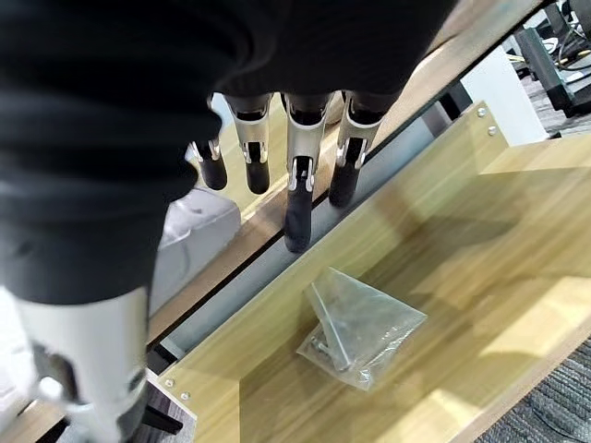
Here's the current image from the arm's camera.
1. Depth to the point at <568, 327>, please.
The camera is 19.3 cm from the point at <568, 327>.
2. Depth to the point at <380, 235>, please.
The camera is 42.3 cm from the point at <380, 235>.
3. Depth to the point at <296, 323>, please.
The camera is 42.5 cm from the point at <296, 323>.
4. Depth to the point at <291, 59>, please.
The camera is 6.7 cm from the point at <291, 59>.
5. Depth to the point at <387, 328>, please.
The camera is 29.1 cm from the point at <387, 328>.
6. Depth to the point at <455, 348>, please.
The camera is 23.7 cm from the point at <455, 348>.
